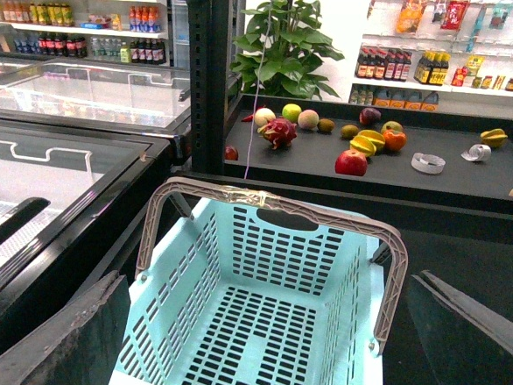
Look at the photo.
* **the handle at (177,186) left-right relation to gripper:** Left.
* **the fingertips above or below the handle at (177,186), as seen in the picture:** Below.
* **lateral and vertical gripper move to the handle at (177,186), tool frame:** 0.076m left and 0.114m down.
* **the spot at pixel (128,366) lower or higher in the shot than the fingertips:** Lower.
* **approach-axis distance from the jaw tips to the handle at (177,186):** 0.304m.
